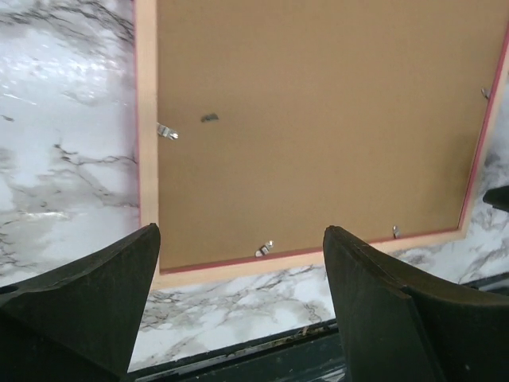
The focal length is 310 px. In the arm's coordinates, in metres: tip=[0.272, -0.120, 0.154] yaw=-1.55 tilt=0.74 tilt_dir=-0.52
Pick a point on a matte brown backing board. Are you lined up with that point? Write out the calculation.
Matte brown backing board: pixel (348, 103)
Going straight down, the gripper lands at: (181, 180)
Offset right in the image ~ 0.175 m
Offset up in the image ~ 0.065 m
Image right, in the arm's axes = (cos(yaw), sin(yaw)) = (cos(-1.55), sin(-1.55)) = (0.021, -1.000)
Image up, in the arm's axes = (-sin(yaw), cos(yaw)) = (1.000, 0.021)
Move = offset right * image right + offset up * image up = 0.175 * (0.021, -1.000) + 0.065 * (1.000, 0.021) = (0.069, -0.174) m
Goal = tip + move = (0.272, -0.120) + (0.069, -0.174) = (0.341, -0.294) m
Distance to move = sqrt(0.069**2 + (-0.174)**2) = 0.187 m
Lined up (within 0.02 m)? 0.187 >= 0.02, so no
